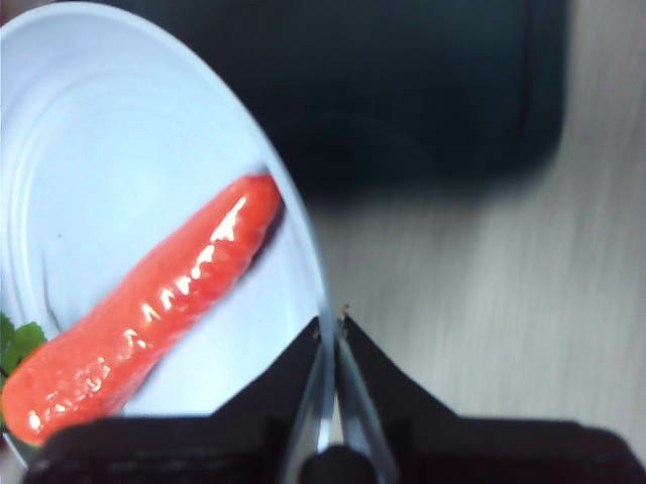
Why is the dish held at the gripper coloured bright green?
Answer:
It is not green; the dish is white.
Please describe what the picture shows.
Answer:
A dark gripper is at the rim of a white dish containing a glossy orange-red, carrot-like object with a green top, above a blurred greyish surface with a dark object on it.
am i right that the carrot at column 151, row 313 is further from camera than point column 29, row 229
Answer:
no
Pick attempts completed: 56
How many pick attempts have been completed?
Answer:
56 pick attempts.
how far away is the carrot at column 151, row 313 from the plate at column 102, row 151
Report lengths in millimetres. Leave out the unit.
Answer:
65
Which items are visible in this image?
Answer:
A carrot-like object, a white dish, a dark object and gripper jaws.
